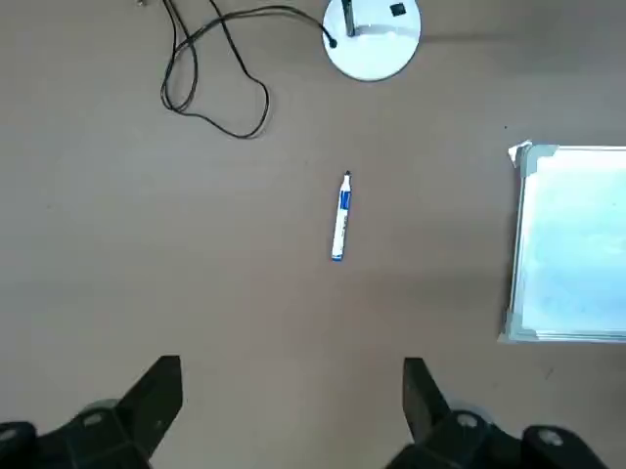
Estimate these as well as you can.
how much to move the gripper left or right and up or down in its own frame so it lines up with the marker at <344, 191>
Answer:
right 0.046m / up 0.071m
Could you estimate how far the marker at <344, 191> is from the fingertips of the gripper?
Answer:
0.437m
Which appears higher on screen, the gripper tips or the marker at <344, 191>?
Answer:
the marker at <344, 191>
